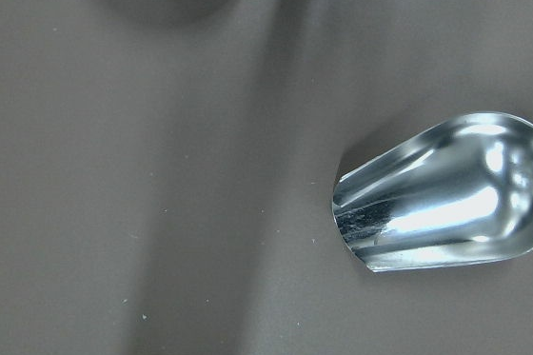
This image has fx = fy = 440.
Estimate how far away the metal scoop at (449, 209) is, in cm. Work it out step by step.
Real span: about 9.8 cm
Opposite edges: (439, 125), (457, 265)
Apparent span = sqrt((457 - 439)^2 + (265 - 125)^2) = 141 px
Distance = focal length * real span / apparent span = 440 * 9.8 / 141 = 30.6 cm
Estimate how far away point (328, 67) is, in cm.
33.4
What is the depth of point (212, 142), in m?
0.34
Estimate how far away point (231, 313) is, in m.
0.34
